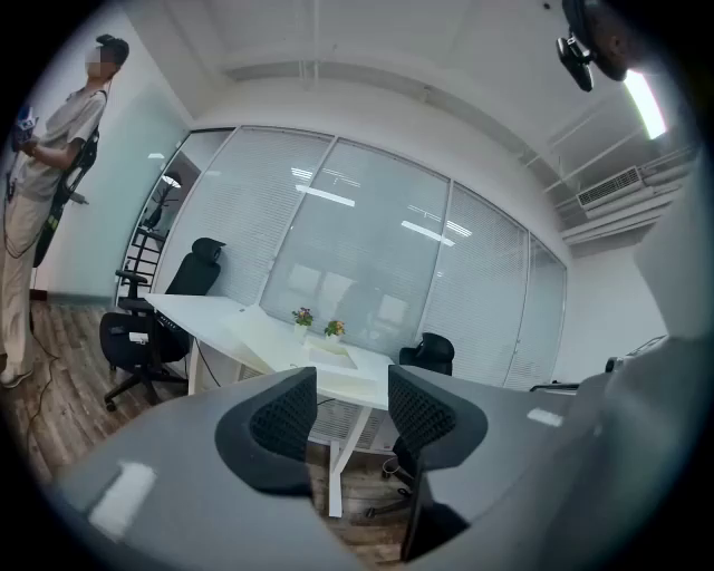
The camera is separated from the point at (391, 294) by 1.103 m.
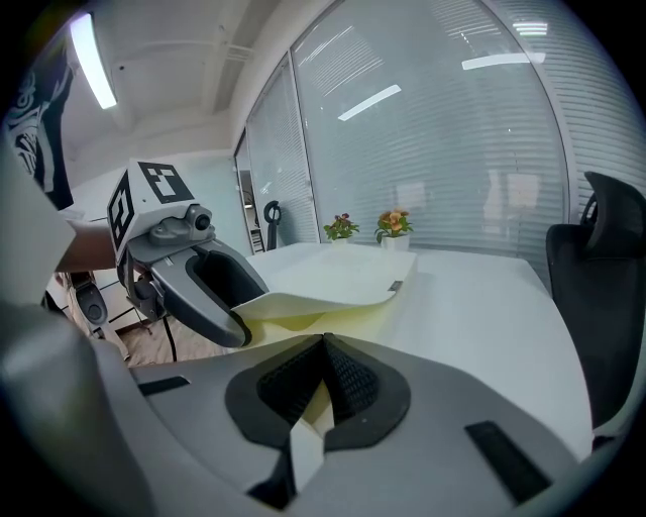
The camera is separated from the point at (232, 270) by 0.159 m.
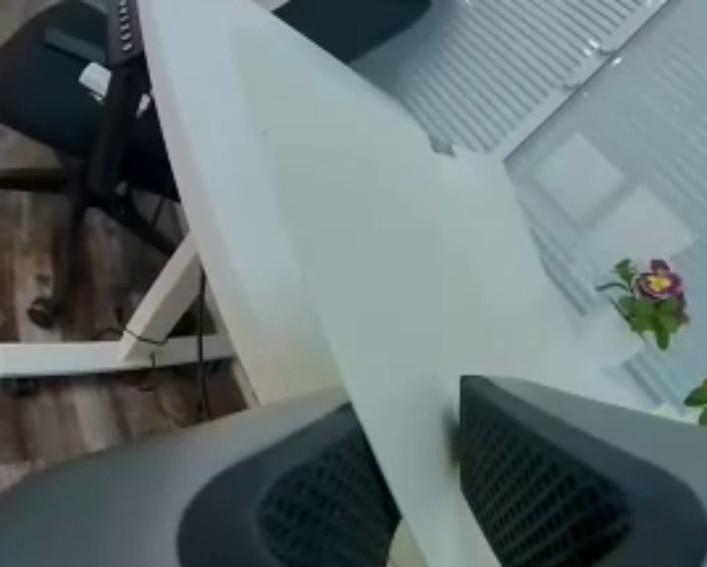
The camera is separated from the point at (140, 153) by 0.719 m.
